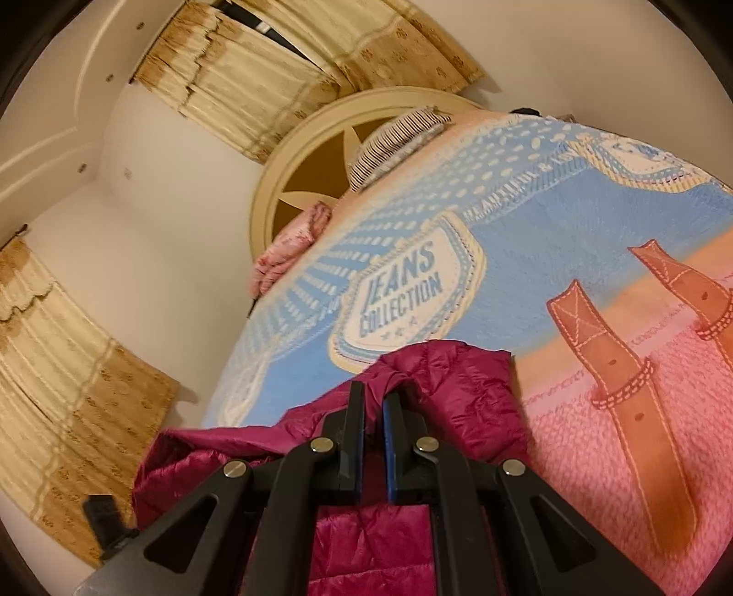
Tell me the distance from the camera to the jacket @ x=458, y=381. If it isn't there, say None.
Around 0.24 meters
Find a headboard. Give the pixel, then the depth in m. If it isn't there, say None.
x=311, y=151, 1.41 meters
